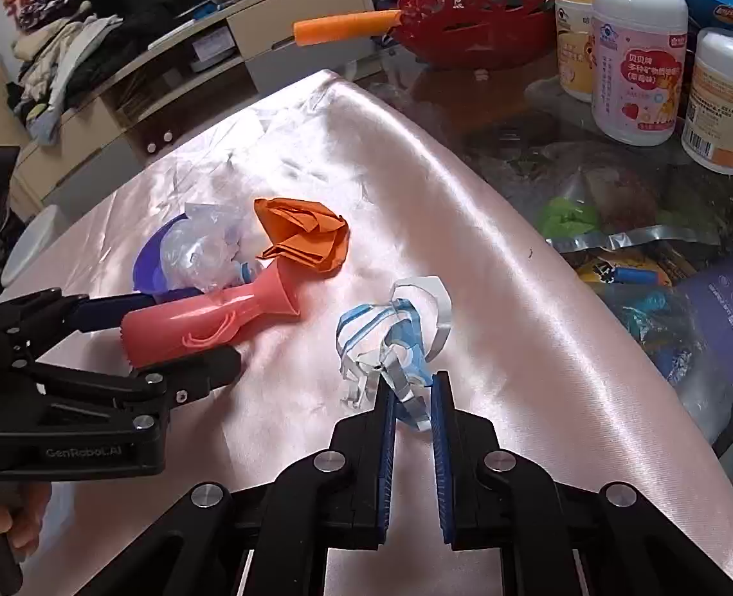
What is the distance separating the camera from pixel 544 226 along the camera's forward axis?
0.922 ft

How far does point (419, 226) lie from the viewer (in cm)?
18.1

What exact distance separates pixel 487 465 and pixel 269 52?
57.40 inches

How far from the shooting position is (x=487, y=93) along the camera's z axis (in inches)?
11.05

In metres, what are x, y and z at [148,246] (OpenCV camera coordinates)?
(-0.158, -0.036, 0.254)

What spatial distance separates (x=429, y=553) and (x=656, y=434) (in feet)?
0.269

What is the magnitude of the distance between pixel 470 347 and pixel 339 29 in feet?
0.926

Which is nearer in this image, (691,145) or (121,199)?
(691,145)

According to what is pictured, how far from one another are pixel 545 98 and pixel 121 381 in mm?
320

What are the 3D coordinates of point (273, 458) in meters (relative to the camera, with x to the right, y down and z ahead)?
(-0.039, 0.064, 0.148)

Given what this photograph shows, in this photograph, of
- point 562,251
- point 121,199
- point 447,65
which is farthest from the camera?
point 121,199

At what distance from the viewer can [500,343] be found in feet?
0.446

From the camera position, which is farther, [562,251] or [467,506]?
[562,251]

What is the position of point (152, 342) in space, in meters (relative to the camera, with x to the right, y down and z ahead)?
(-0.104, 0.021, 0.171)

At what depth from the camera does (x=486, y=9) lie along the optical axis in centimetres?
22.3

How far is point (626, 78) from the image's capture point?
0.539 ft

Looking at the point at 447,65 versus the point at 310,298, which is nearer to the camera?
the point at 310,298

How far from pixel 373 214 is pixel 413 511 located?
143 millimetres

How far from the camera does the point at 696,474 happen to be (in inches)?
3.16

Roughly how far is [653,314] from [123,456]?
0.284m

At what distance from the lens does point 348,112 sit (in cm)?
27.2

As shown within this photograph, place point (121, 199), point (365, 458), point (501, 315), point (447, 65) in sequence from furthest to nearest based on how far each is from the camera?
point (121, 199), point (447, 65), point (501, 315), point (365, 458)

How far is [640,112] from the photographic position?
174 millimetres
